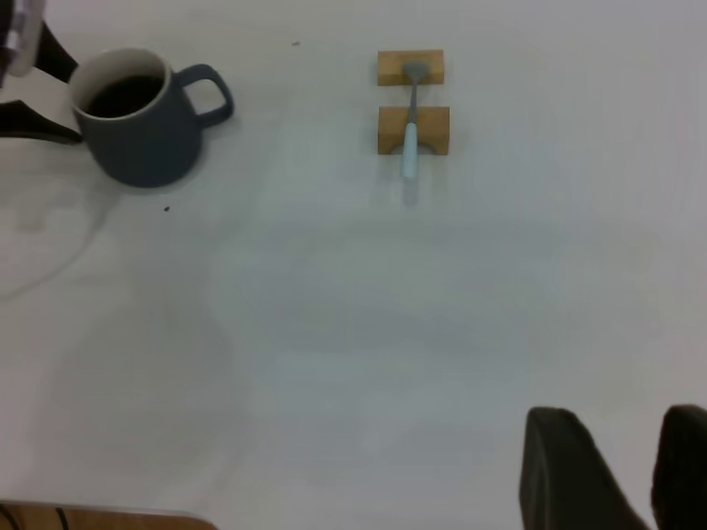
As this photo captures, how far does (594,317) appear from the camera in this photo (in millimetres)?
503

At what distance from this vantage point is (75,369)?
50.2 cm

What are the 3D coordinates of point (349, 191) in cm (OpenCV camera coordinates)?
(0.1, -6.8, 56.9)

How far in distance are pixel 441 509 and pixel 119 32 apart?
540 millimetres

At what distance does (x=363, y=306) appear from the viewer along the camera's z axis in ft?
1.69

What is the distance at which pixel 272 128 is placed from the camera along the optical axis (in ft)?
1.99

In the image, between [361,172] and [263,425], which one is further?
[361,172]

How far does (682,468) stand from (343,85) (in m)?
0.55

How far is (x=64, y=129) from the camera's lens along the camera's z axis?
58.1 centimetres

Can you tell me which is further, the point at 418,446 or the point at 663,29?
the point at 663,29

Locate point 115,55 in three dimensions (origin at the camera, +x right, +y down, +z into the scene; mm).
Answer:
(-185, -171, 538)

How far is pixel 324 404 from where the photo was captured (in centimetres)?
48.0

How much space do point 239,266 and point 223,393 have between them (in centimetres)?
10.5

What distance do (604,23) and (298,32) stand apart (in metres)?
0.29

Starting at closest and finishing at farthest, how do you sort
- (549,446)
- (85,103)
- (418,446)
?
(549,446), (418,446), (85,103)

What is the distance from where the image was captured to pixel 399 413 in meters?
0.47

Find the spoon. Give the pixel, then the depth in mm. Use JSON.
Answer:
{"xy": [409, 149], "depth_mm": 527}

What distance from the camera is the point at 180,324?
1.693 feet
